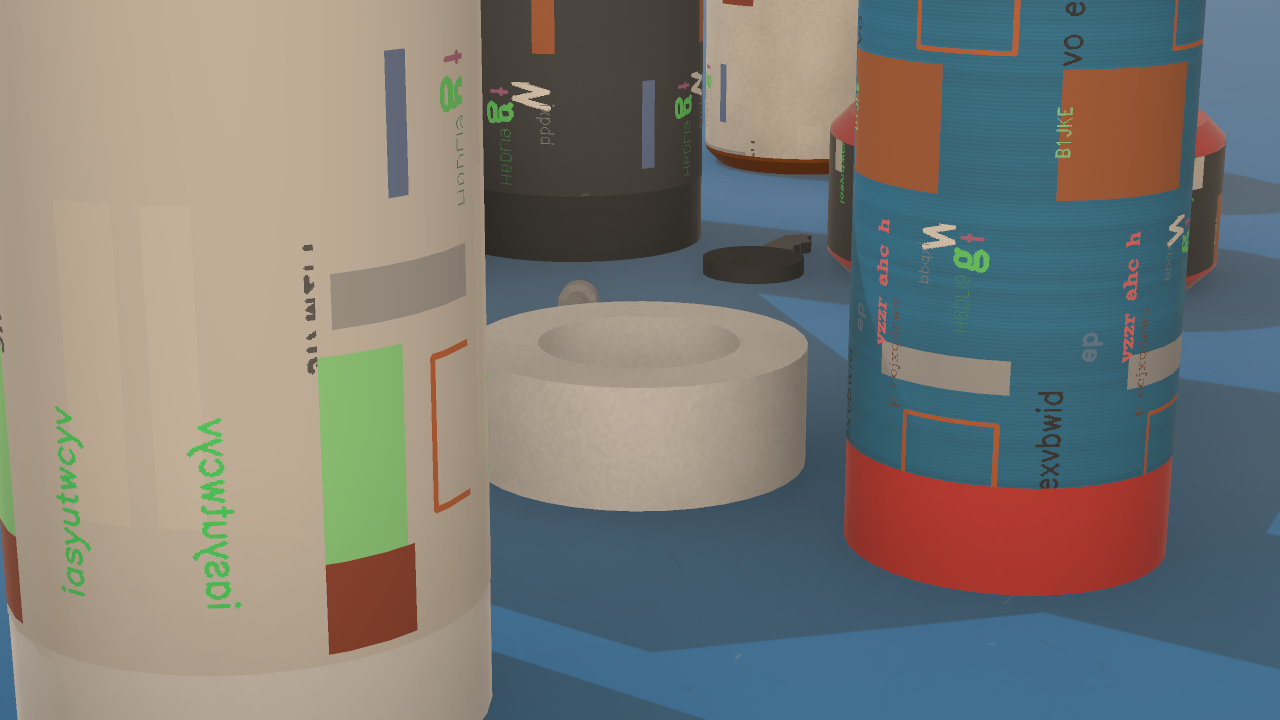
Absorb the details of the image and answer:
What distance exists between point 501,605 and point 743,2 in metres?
0.323

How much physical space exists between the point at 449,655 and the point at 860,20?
105 millimetres

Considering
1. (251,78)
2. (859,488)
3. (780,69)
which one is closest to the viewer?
(251,78)

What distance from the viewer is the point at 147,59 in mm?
201

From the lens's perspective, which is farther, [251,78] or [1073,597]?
[1073,597]

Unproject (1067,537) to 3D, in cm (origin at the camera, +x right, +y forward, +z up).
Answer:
(5.6, 27.9, -2.3)

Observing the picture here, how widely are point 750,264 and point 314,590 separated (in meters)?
0.248

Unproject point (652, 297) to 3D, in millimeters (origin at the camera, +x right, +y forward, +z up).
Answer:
(3, 442, 13)

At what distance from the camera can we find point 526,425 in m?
0.315

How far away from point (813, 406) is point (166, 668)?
0.168 meters

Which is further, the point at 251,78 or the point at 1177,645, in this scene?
the point at 1177,645

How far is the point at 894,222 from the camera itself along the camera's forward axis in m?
0.277

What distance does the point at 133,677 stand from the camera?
220 millimetres

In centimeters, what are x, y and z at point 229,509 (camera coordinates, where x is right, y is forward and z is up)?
(-4.2, 21.4, -1.5)

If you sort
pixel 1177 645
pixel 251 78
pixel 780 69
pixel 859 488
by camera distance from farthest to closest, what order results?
1. pixel 780 69
2. pixel 859 488
3. pixel 1177 645
4. pixel 251 78

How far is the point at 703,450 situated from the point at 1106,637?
0.070 metres

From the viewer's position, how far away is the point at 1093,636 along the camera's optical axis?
0.876 feet

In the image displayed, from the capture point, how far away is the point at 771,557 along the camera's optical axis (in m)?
0.294

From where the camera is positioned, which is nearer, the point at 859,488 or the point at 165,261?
the point at 165,261

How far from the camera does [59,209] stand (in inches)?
8.20

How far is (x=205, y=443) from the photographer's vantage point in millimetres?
211

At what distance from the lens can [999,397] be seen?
27.4 centimetres

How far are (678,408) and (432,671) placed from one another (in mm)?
88
